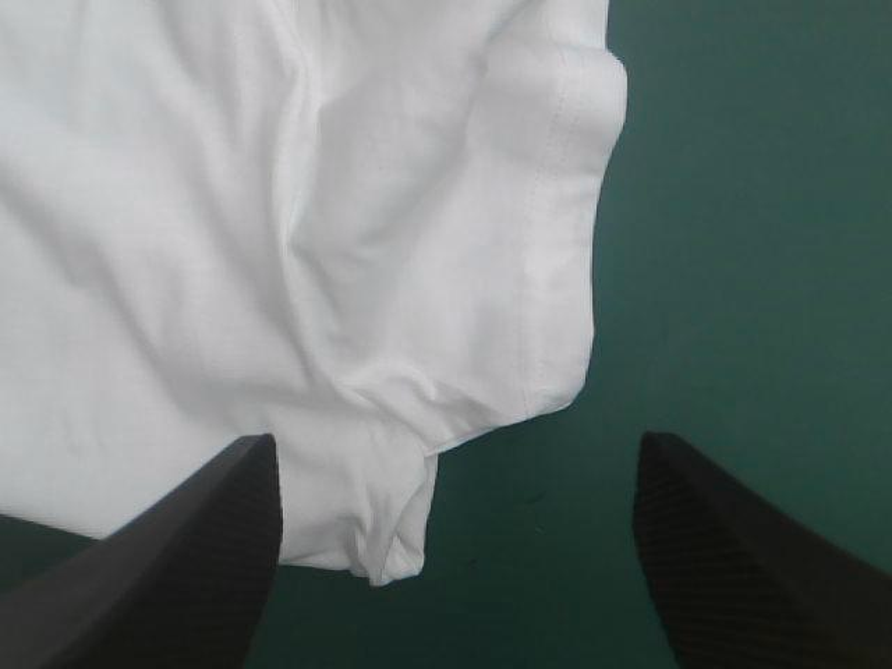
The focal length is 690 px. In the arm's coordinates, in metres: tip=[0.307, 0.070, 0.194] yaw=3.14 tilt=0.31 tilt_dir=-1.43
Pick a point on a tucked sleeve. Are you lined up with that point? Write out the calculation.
Tucked sleeve: pixel (545, 237)
Going straight down, the gripper lands at: (462, 380)
Offset right in the image ~ 0.027 m
Offset up in the image ~ 0.048 m
Image right, in the arm's axes = (cos(yaw), sin(yaw)) = (cos(3.14), sin(3.14)) = (-1.000, 0.002)
Image up, in the arm's axes = (-sin(yaw), cos(yaw)) = (-0.002, -1.000)
Move = offset right * image right + offset up * image up = 0.027 * (-1.000, 0.002) + 0.048 * (-0.002, -1.000) = (-0.027, -0.048) m
Target = tip + move = (0.307, 0.070) + (-0.027, -0.048) = (0.280, 0.022) m
Distance to move = sqrt((-0.027)**2 + (-0.048)**2) = 0.055 m
Lined up (within 0.02 m)? 0.055 >= 0.02, so no
